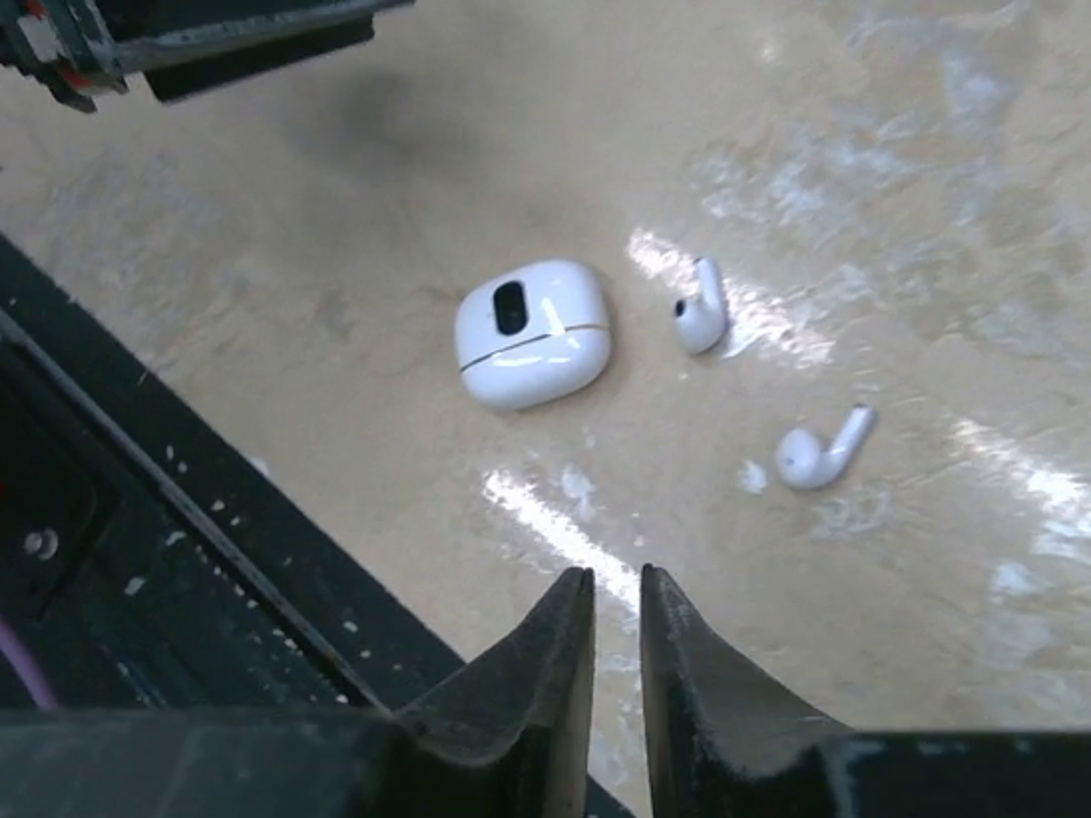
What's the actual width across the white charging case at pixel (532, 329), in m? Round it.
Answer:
0.05 m
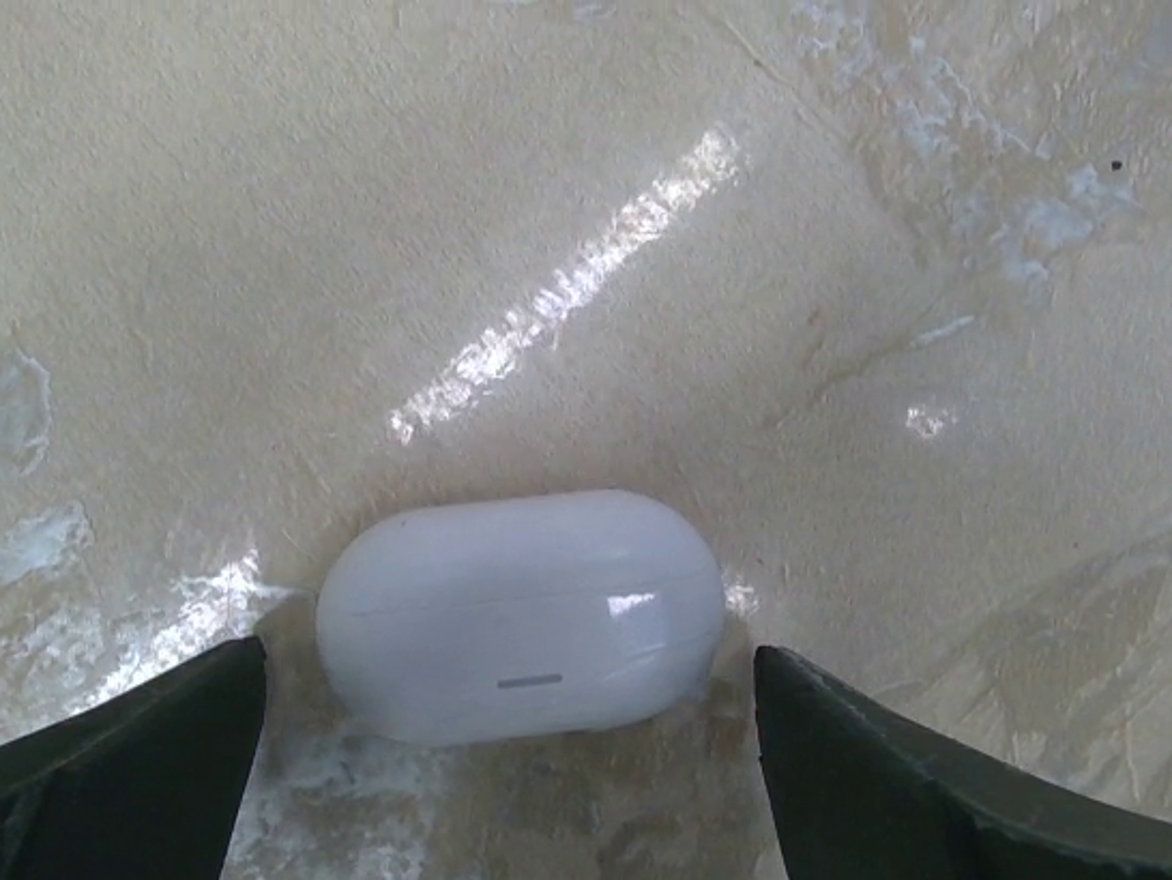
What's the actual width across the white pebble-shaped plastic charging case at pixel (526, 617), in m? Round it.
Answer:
0.04 m
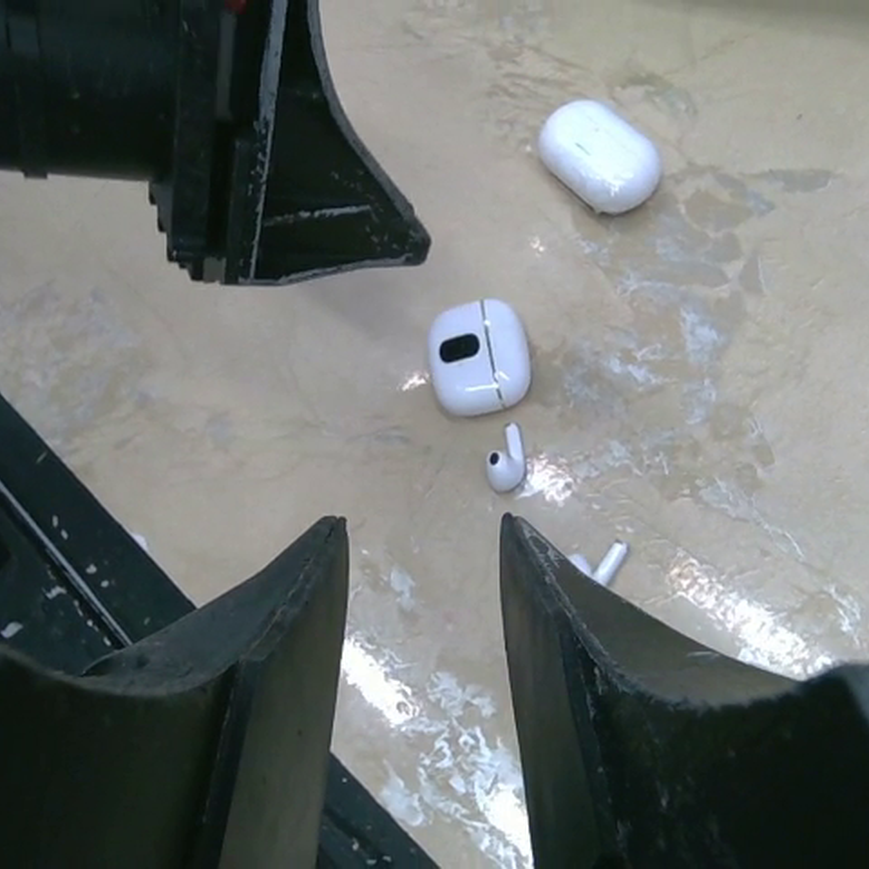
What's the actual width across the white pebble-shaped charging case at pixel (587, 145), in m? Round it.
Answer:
0.04 m
